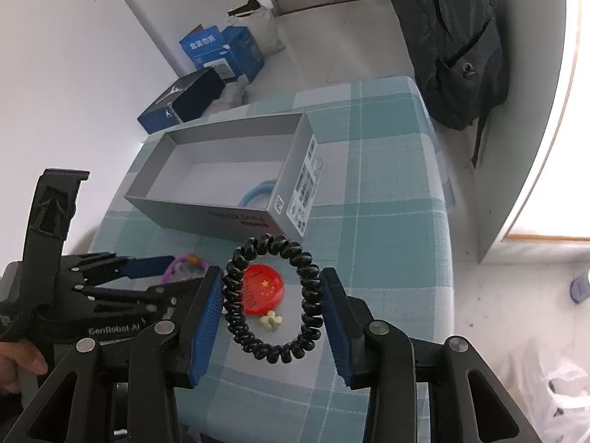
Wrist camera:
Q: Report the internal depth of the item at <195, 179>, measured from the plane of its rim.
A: 5.8 centimeters
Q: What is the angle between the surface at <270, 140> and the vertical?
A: 3°
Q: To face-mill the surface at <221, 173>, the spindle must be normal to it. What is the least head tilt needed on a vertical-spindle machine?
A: 2°
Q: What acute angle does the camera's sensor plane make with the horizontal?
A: 37°
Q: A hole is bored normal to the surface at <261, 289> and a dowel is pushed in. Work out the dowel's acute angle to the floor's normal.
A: 17°
